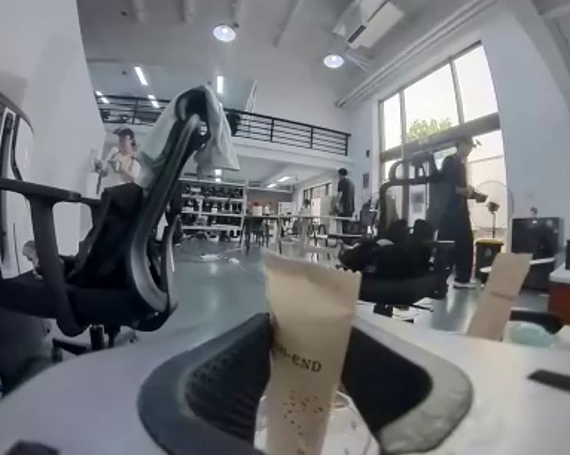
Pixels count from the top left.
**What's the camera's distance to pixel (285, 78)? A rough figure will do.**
5.2 meters.

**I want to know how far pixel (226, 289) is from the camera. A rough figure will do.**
2.1 meters.

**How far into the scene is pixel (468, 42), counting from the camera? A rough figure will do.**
2.5 meters.

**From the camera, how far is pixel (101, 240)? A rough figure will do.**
0.6 meters.

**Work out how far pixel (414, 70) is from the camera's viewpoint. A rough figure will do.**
3.6 meters.

